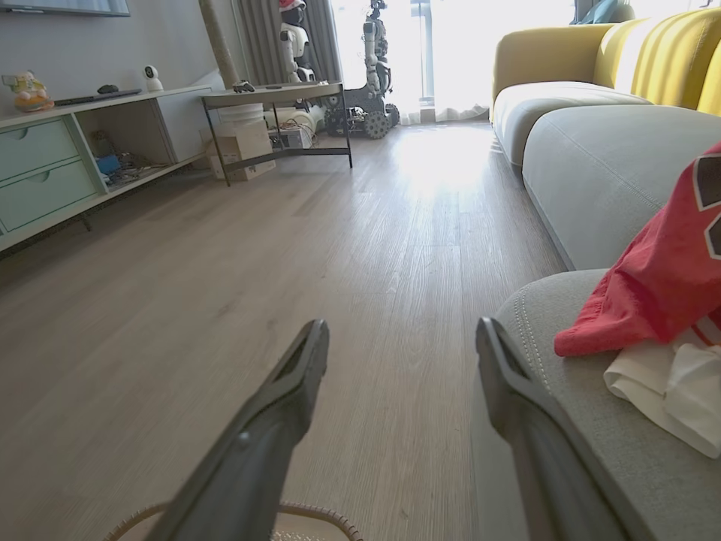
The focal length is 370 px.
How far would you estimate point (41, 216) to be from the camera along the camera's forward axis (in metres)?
1.442

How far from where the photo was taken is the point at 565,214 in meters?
0.904

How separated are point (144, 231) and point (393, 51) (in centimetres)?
291.9

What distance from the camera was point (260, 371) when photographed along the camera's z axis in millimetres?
837

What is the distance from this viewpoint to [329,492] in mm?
572

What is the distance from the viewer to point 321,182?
2.114m

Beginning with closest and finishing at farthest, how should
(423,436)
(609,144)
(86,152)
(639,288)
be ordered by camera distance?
(639,288) < (423,436) < (609,144) < (86,152)

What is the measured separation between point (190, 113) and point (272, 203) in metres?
0.760

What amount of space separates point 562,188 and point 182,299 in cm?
112.8

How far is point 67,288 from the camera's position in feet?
4.385

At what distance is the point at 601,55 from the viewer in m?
2.129

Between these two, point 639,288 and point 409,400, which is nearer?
point 639,288

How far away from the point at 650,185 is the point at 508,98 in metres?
1.713

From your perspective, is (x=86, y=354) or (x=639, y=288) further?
(x=86, y=354)

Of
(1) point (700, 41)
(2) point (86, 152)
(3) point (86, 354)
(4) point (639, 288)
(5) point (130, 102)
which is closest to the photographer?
(4) point (639, 288)

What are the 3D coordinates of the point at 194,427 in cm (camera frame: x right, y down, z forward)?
(-30.9, 29.5, 72.8)

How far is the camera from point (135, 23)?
227.4cm

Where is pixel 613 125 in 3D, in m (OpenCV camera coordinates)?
(0.673, -0.387, 0.922)

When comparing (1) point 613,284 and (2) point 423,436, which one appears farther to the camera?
(2) point 423,436

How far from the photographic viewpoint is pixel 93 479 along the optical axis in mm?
662

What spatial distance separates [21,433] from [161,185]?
194.0 cm

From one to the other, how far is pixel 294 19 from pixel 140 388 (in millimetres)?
3233

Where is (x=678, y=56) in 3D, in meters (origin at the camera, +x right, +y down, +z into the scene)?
(1.251, -0.847, 1.312)
